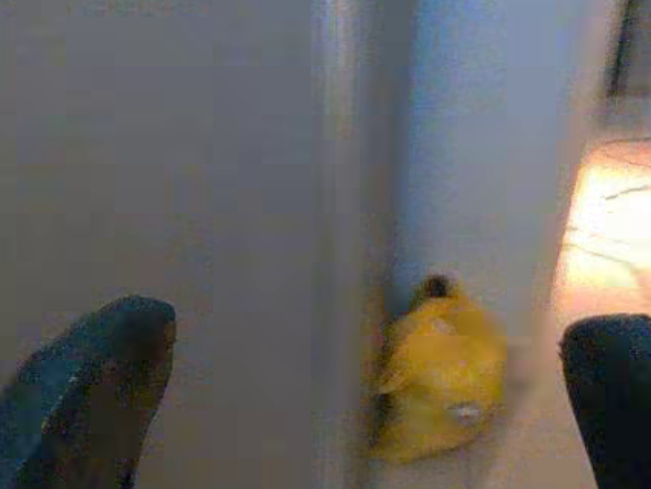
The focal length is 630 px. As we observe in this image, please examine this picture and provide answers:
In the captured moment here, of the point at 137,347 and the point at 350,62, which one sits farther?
the point at 350,62

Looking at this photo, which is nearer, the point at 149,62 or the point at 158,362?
the point at 158,362

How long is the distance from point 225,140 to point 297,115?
80 millimetres

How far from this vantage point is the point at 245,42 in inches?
23.35

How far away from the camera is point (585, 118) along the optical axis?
3.551 ft

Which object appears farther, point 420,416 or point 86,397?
point 420,416

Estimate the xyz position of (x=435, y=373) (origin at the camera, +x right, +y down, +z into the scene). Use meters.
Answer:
(0.184, 0.216, 1.039)

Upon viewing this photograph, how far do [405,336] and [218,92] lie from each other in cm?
61.7

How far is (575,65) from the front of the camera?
3.448 ft

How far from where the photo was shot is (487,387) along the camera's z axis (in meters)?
1.04

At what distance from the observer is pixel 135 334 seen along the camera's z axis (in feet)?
0.28

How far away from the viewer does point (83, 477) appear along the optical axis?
0.07 meters

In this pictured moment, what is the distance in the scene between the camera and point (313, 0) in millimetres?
567

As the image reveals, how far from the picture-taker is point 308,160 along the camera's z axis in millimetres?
631

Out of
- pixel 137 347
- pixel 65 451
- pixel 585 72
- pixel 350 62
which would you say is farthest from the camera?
pixel 585 72

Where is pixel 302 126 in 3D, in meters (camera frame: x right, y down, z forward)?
(-0.022, -0.113, 0.617)

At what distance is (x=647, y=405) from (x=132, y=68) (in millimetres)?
624

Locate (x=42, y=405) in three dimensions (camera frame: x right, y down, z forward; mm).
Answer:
(-30, 17, 66)

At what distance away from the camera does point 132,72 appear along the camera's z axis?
2.060 feet

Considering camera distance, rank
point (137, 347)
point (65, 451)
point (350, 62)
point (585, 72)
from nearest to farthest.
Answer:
point (65, 451) < point (137, 347) < point (350, 62) < point (585, 72)

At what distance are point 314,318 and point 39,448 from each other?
2.147 feet

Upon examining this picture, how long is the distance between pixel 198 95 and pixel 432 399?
65.8cm

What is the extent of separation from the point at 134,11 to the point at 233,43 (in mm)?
100
